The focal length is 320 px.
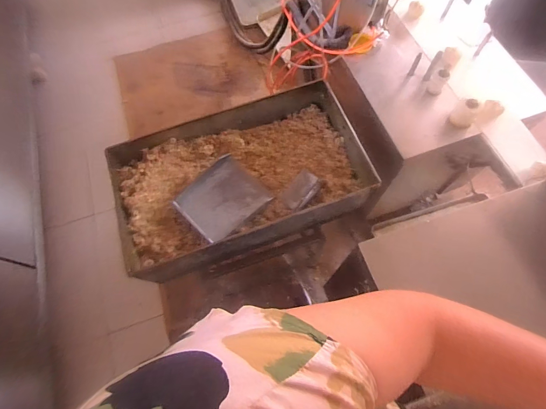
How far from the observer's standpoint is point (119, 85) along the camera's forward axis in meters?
2.31

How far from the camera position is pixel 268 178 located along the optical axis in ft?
3.64

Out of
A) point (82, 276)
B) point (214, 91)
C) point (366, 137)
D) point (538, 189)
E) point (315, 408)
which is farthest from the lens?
point (214, 91)

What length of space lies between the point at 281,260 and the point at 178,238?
65.1 cm

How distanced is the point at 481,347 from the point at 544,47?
2.25 meters

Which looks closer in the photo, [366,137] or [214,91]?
[366,137]

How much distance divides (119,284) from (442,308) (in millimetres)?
1665

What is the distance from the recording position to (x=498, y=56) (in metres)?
1.13

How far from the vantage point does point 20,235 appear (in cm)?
142.7

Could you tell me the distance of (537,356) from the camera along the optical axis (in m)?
0.26

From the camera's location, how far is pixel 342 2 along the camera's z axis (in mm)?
1061

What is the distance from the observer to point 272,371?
186 millimetres

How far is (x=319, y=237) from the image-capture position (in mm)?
1242

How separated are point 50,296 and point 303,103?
53.52 inches

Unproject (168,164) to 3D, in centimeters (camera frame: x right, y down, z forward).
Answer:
(-34.6, -13.1, 107.2)

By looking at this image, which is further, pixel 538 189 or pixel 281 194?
pixel 281 194

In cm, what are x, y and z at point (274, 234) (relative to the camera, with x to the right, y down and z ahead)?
(0.6, 9.8, 106.8)

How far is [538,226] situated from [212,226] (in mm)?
835

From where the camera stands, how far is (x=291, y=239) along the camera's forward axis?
1.16 meters

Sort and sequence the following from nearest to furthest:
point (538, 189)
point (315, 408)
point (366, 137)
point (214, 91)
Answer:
point (315, 408) → point (538, 189) → point (366, 137) → point (214, 91)

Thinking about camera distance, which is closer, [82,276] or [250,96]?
[82,276]

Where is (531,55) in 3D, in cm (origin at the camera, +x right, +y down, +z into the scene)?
(148.6, -86.0, 186.7)

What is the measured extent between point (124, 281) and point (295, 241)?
99.4 cm
